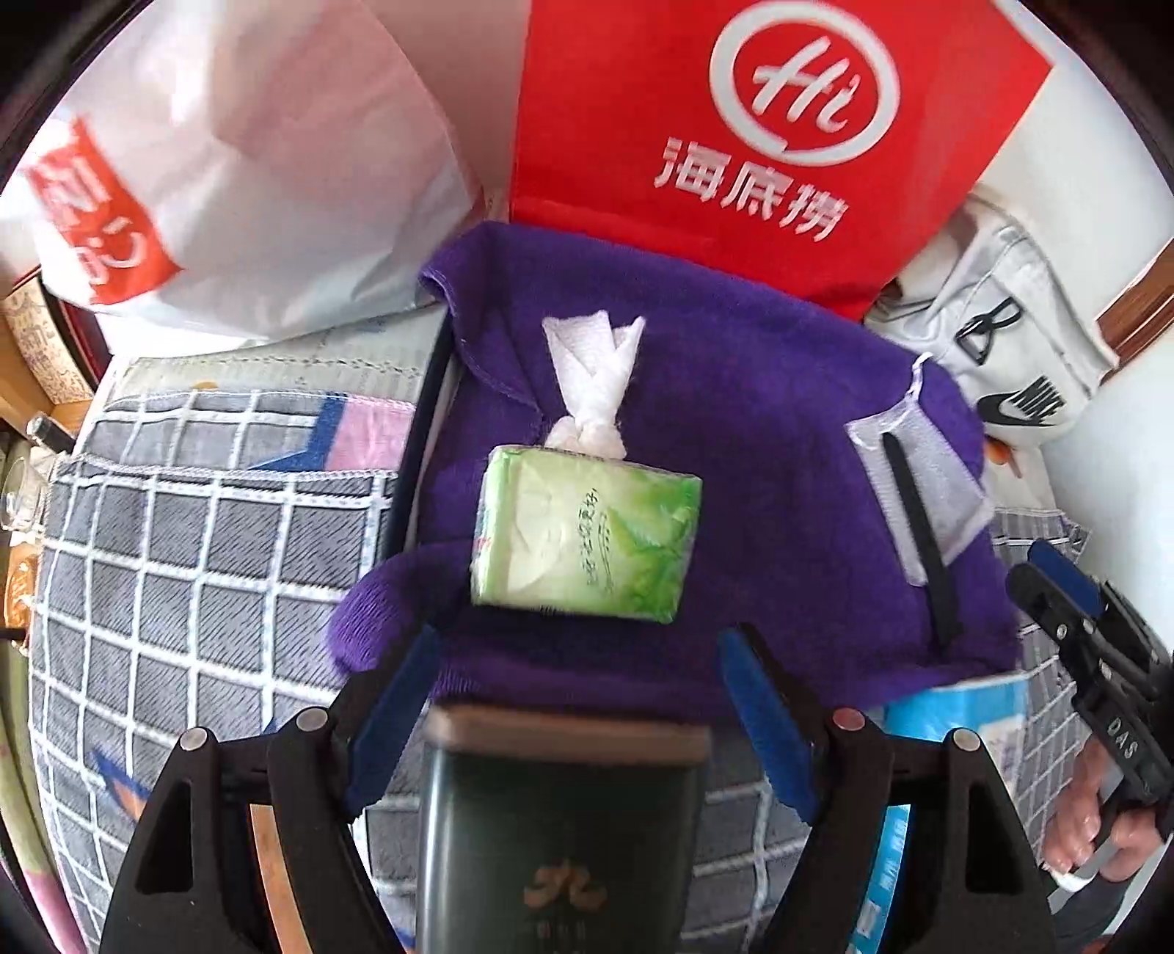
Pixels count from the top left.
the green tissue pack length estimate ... 7.3 cm
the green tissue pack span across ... 5.2 cm
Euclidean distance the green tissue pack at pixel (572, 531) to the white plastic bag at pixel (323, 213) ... 15.3 cm
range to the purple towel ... 22.5 cm
